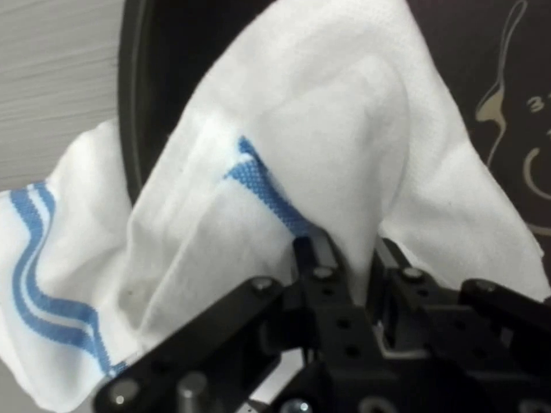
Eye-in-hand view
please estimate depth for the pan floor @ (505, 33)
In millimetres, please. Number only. 158
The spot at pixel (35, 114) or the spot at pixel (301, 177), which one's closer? spot at pixel (301, 177)
